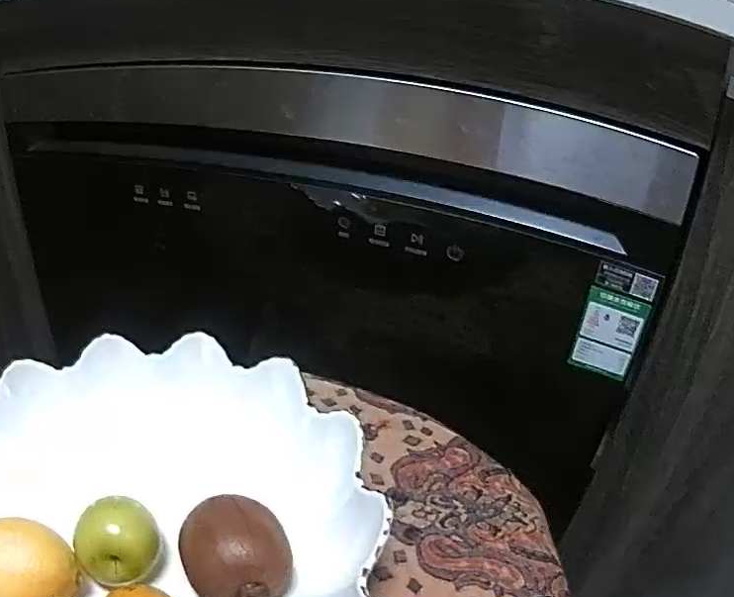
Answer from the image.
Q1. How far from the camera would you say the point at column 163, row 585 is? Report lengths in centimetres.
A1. 29.1 cm

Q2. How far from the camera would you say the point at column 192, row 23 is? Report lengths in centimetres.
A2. 41.1 cm

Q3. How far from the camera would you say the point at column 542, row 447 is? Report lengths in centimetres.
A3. 48.0 cm

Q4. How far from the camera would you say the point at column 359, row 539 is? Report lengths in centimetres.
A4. 27.8 cm

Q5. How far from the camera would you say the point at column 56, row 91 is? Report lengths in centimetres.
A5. 47.9 cm

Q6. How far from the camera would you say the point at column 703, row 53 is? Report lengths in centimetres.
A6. 30.3 cm

